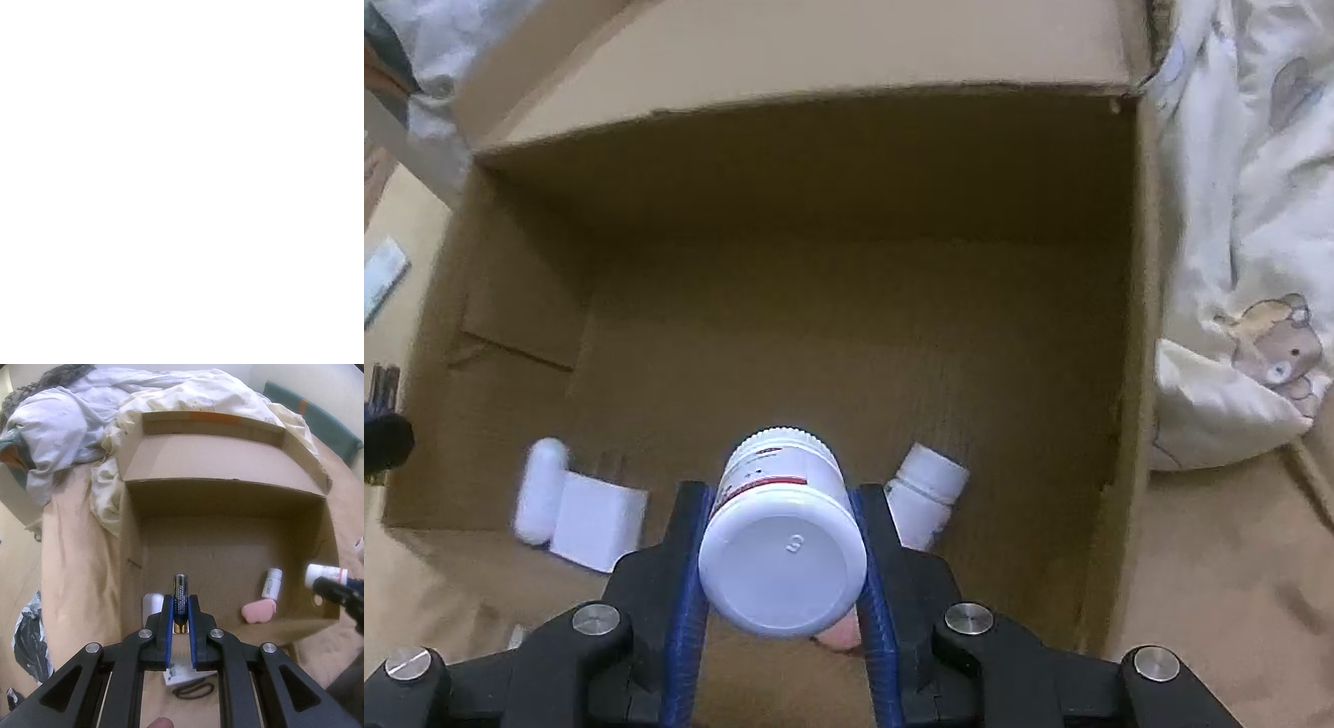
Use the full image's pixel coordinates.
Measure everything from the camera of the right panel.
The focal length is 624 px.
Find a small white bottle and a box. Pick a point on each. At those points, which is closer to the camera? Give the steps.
Small white bottle: at (926, 480), depth ≈ 21.3 cm
Box: at (840, 213), depth ≈ 25.6 cm
Compare the depths: 21.3 < 25.6
Answer: small white bottle
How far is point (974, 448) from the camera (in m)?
0.231
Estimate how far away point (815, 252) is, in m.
0.286
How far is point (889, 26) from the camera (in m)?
0.193
